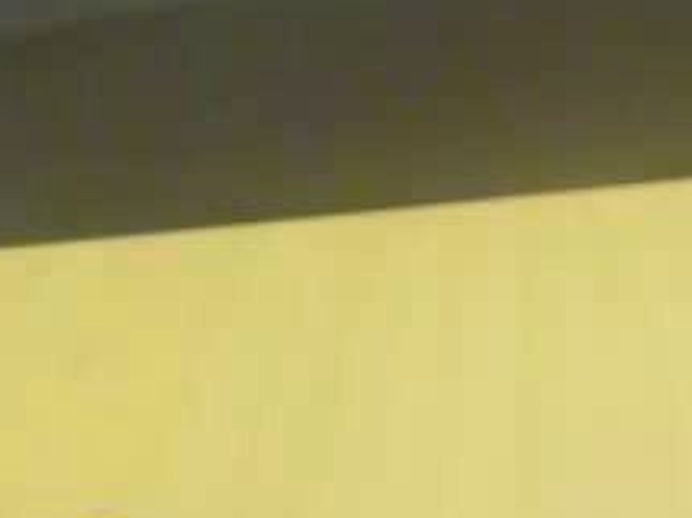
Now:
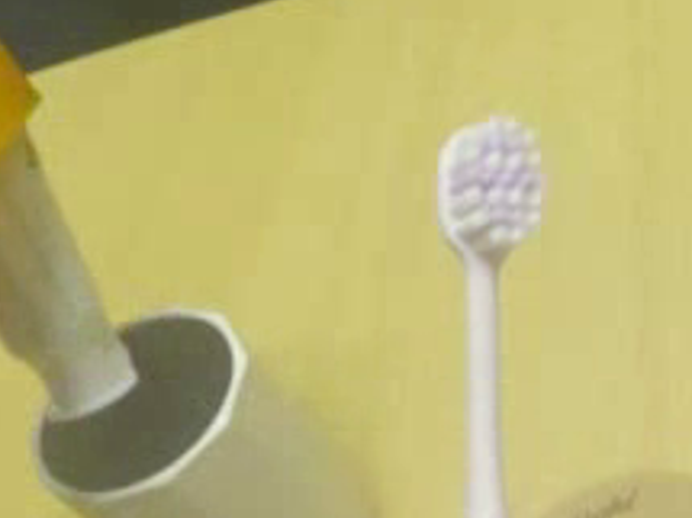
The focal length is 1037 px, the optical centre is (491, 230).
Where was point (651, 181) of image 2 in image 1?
[532, 455]
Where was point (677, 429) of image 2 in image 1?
out of view
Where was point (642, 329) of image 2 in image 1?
out of view
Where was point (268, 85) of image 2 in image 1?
[176, 311]
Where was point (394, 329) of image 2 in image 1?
out of view
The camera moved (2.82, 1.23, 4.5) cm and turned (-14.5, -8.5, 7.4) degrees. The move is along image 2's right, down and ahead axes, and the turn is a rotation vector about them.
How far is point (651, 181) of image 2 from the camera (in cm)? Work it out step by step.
Match in image 1: (532, 455)
Lens distortion: too large to triangulate
Depth by eye ≈ 40.1 cm
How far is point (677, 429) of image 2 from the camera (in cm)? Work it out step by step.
Match in image 1: out of view, so can't triangulate
Depth by eye ≈ 30.4 cm
